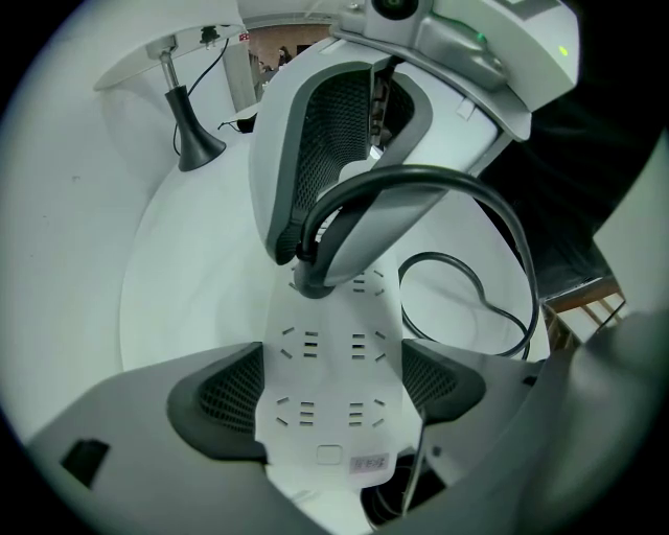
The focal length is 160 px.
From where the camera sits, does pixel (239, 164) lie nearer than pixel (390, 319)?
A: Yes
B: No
B

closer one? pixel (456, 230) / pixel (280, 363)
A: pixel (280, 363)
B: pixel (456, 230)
A

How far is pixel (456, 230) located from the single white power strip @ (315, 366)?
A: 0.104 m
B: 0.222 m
B

